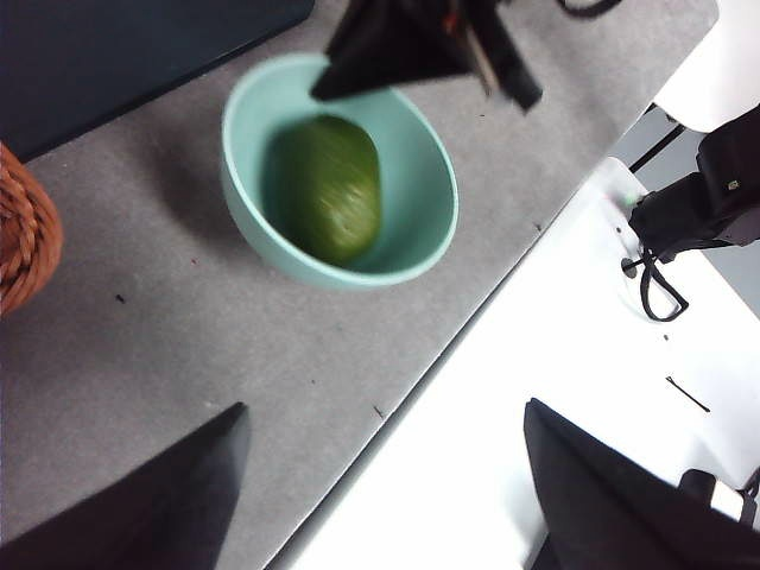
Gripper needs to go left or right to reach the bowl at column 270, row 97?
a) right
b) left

b

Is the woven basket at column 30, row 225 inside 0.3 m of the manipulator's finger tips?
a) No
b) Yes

b

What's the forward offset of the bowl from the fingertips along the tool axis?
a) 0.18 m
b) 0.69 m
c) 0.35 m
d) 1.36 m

a

